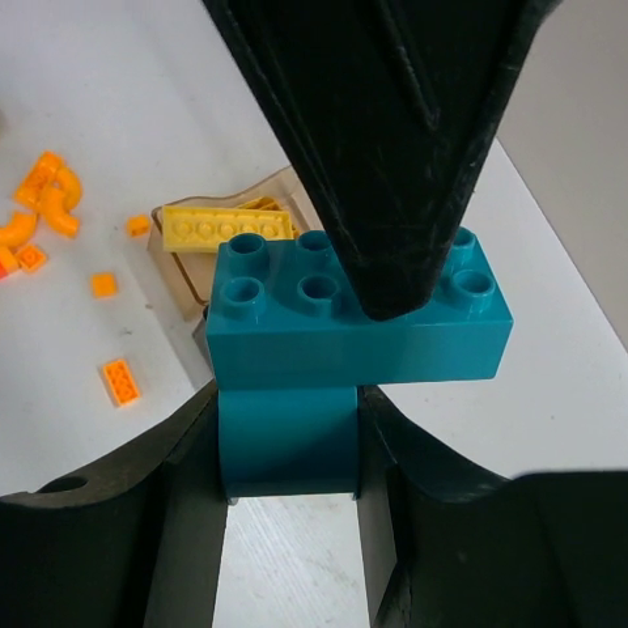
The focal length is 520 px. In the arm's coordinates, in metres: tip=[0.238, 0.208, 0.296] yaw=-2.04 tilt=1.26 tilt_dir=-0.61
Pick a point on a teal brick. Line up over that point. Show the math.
Teal brick: pixel (356, 335)
Going straight down, the gripper lands at: (294, 384)
Gap right in the image ≈ -0.005 m, ignoring height (the point only appears right of the landing spot because of the viewpoint)
Gap up in the image ≈ 0.000 m
Image right, in the arm's axes = (cos(yaw), sin(yaw)) = (cos(-2.04), sin(-2.04)) = (-0.452, -0.892)
Image up, in the arm's axes = (-sin(yaw), cos(yaw)) = (0.892, -0.452)
Move = gap right · image right + gap up · image up = -0.005 · (-0.452, -0.892) + 0.000 · (0.892, -0.452) = (0.002, 0.004) m
New position = tip + move = (0.238, 0.208) + (0.002, 0.004) = (0.240, 0.212) m
Length of the move = √(0.002² + 0.004²) = 0.004 m
Lined up before moving (within 0.02 m)? 0.004 < 0.02, so yes
